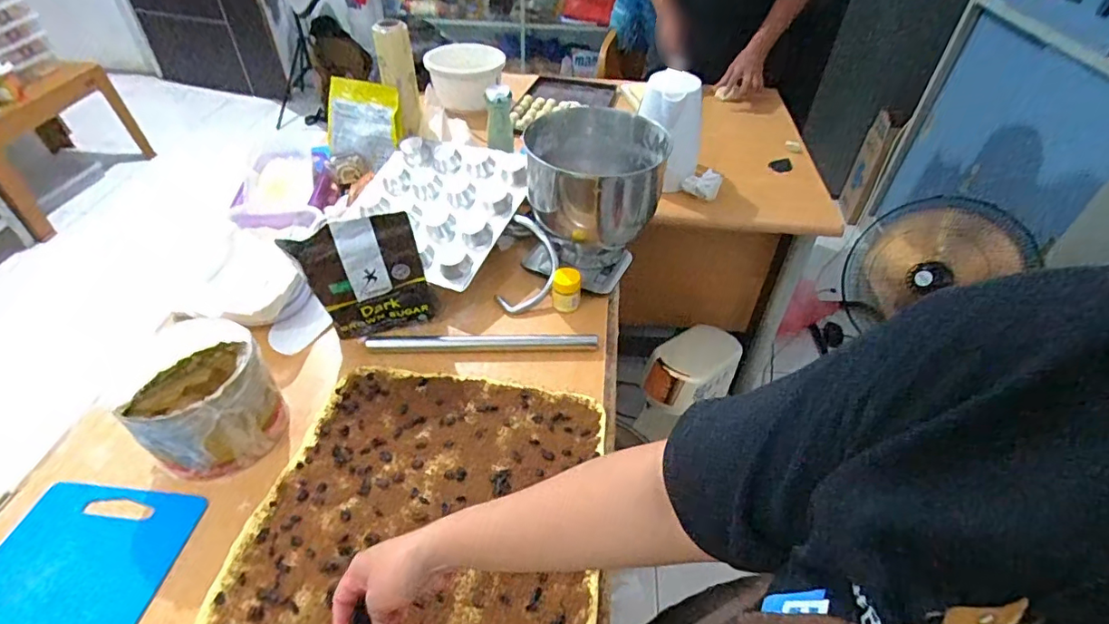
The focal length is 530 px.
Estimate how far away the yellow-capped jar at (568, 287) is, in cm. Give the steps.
Edge pixels: (568, 267), (564, 313)
Actual size ≈ 7.5 cm
Apparent size = √((568 − 564)² + (313 − 267)²) = 46 px
Depth = focal length × actual size / apparent size = 530 × 7.5 / 46 = 86.4 cm
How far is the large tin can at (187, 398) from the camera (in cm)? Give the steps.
Edge pixels: (154, 336), (259, 459)
Actual size ≈ 20.1 cm
Apparent size = √((259 − 154)² + (459 − 336)²) = 162 px
Depth = focal length × actual size / apparent size = 530 × 20.1 / 162 = 65.8 cm
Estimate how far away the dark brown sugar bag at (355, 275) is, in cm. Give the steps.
Edge pixels: (287, 254), (407, 214)
Actual size ≈ 18.4 cm
Apparent size = √((407 − 287)² + (254 − 214)²) = 126 px
Depth = focal length × actual size / apparent size = 530 × 18.4 / 126 = 77.4 cm
